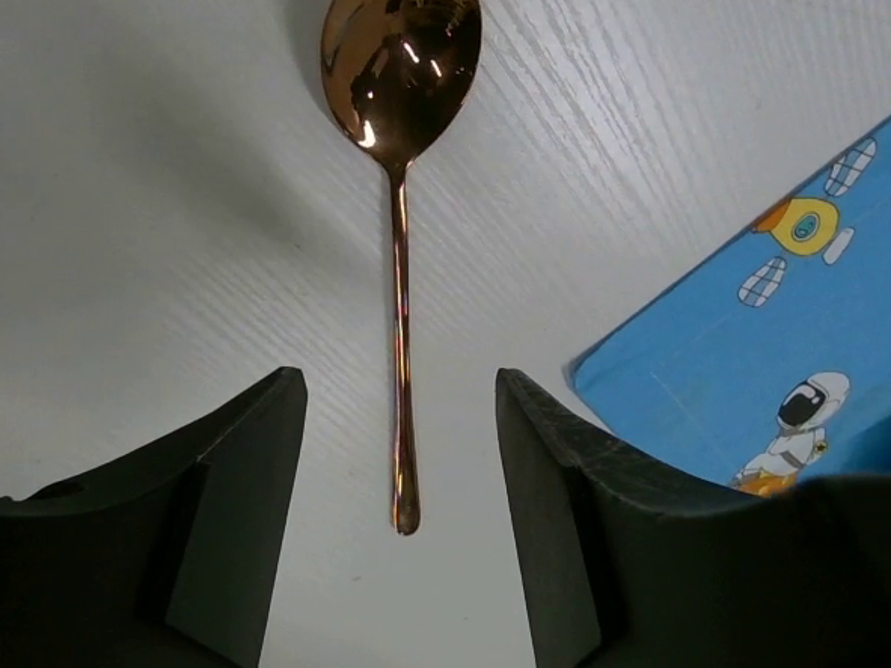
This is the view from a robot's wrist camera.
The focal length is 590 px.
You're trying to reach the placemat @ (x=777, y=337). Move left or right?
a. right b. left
a

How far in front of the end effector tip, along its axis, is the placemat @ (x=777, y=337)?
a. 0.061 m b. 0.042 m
a

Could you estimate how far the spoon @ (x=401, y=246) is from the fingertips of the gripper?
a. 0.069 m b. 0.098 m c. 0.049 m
c

